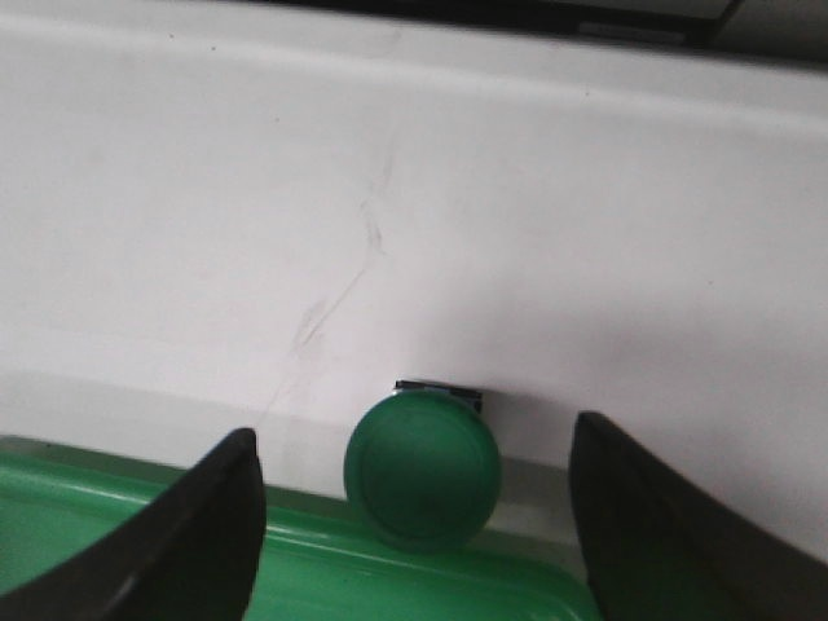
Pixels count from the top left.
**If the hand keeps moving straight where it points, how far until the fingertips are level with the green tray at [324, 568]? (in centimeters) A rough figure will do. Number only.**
8

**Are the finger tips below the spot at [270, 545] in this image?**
no

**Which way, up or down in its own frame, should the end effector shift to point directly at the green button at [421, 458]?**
down

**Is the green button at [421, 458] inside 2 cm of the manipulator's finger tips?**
no

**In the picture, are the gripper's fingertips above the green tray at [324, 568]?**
yes

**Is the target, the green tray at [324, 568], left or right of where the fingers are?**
left

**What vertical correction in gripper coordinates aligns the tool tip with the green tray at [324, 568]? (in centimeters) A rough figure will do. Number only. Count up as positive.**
-10

